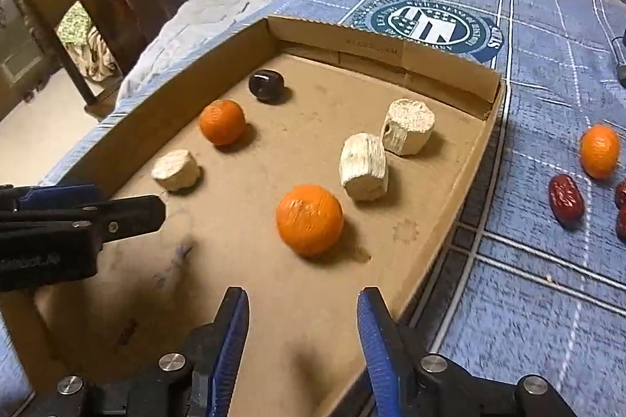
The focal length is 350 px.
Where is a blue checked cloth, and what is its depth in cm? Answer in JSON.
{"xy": [521, 295], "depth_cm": 14.3}
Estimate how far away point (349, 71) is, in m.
0.256
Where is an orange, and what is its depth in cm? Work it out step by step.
Location: (309, 213)
Edge pixels: (285, 195), (334, 244)
Size in the image = sqrt((334 - 285)^2 + (244 - 195)^2) = 69 px
Actual size: about 3.1 cm
Distance from the camera = focal length * actual size / size in the image = 350 * 3.1 / 69 = 15.7 cm
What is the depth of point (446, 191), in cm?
18.1
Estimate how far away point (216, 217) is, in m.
0.192
